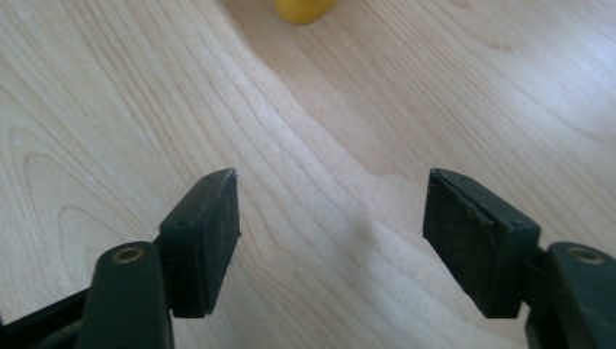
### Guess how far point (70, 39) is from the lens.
154 mm

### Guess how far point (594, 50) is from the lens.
175 mm

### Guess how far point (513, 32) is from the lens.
174 mm

